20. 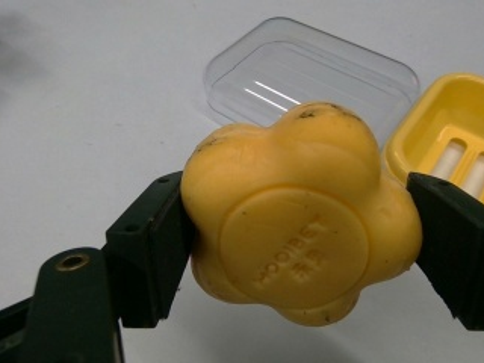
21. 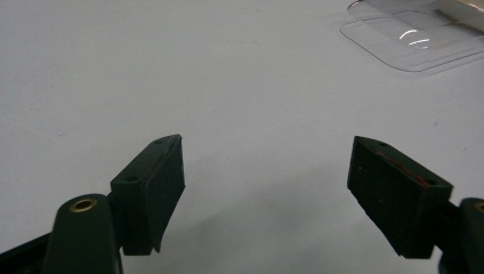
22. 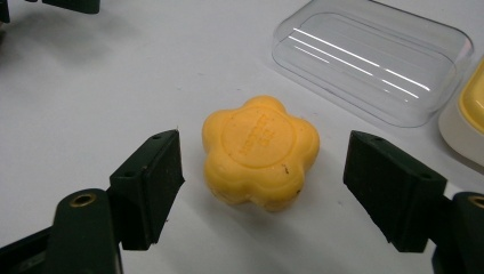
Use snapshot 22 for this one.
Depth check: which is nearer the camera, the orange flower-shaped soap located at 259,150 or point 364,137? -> Point 364,137, I think.
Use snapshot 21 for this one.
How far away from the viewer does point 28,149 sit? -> That's 175mm.
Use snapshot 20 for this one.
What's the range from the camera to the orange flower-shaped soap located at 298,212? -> 71mm, roughly.
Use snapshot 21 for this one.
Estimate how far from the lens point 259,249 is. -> 148mm.
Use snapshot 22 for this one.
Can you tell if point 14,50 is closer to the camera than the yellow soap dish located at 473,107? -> Nope
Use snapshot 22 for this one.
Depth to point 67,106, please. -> Its depth is about 194mm.
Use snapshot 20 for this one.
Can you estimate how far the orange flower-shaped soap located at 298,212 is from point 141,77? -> It's about 225mm.
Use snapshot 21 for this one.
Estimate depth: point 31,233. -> 137mm.
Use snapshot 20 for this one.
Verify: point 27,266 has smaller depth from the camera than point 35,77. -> Yep
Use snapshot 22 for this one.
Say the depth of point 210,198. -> Looks like 147mm.
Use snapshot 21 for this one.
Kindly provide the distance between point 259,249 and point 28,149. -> It comes to 174mm.
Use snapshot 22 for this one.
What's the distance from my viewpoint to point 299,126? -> Estimated at 130mm.
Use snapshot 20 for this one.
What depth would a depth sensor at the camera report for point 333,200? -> Point 333,200 sits about 69mm away.
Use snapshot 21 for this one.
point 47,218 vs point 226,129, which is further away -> It's point 226,129.
